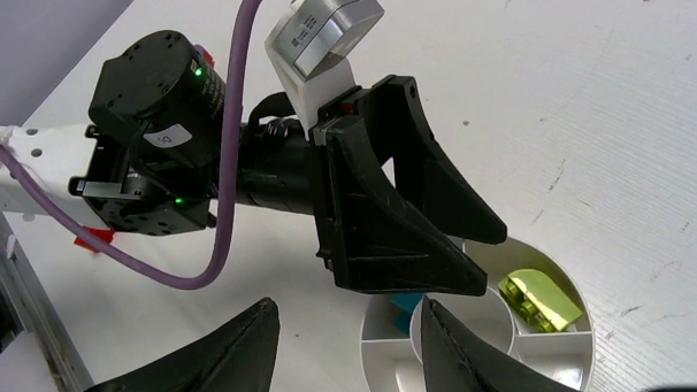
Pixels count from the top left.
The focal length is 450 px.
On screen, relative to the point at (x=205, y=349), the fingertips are higher.
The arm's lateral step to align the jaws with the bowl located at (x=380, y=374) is 1.5 centimeters right.
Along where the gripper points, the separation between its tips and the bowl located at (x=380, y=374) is 6.3 centimeters.
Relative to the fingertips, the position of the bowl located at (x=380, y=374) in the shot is lower.
